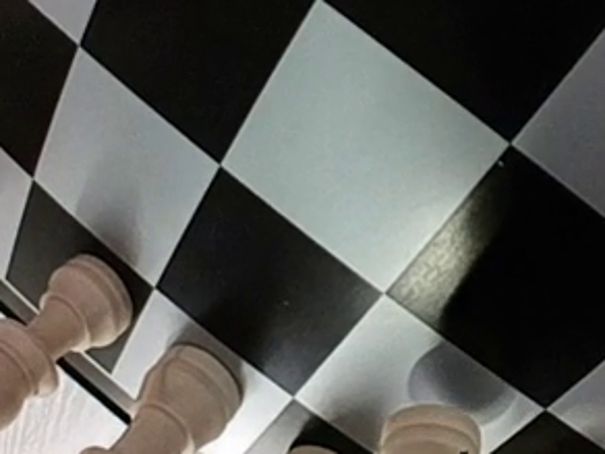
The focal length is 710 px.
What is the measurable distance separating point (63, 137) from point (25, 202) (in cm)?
2.1

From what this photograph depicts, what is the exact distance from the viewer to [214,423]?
0.414 feet

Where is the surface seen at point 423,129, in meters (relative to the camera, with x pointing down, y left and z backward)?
(-0.013, -0.016, -0.092)

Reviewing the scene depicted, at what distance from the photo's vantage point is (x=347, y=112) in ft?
0.314

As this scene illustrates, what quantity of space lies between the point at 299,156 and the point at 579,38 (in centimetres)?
4.3

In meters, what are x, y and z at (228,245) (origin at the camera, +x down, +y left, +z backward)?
(0.003, 0.012, -0.116)

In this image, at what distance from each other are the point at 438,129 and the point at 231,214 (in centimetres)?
3.8

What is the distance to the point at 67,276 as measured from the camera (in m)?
0.128

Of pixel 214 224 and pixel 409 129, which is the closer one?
pixel 409 129

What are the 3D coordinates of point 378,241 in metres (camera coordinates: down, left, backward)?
(0.002, -0.011, -0.103)

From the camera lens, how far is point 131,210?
0.122 m

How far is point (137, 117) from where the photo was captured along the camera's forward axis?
0.369 ft

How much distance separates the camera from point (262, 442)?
137mm

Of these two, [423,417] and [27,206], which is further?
[27,206]

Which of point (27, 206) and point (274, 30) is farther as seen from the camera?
point (27, 206)

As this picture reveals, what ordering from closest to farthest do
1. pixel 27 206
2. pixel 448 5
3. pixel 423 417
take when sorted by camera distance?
1. pixel 448 5
2. pixel 423 417
3. pixel 27 206

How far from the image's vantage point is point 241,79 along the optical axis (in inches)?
3.97

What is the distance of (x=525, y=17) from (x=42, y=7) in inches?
3.11

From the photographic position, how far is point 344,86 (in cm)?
9.4

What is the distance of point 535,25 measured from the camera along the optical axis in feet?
0.261

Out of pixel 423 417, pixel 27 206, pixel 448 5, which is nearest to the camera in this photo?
pixel 448 5

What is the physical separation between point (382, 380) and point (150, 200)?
0.160 ft

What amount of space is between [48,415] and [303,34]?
0.155 m
